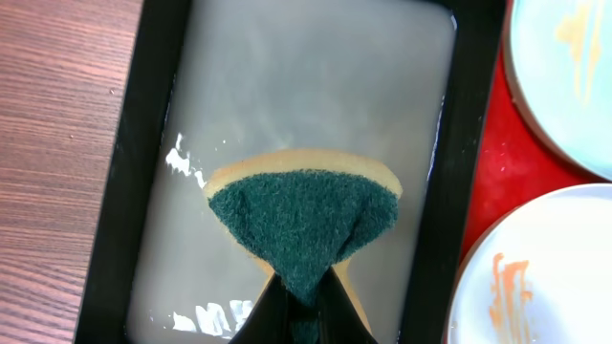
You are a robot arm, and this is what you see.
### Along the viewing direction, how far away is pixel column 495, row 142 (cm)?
20.4 centimetres

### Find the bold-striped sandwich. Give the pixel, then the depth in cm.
I don't see the bold-striped sandwich anywhere in the frame.

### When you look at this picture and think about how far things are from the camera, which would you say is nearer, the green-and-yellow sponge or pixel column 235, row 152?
The green-and-yellow sponge

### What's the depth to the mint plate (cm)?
20.4 centimetres

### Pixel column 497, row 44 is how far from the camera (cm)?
16.5 centimetres

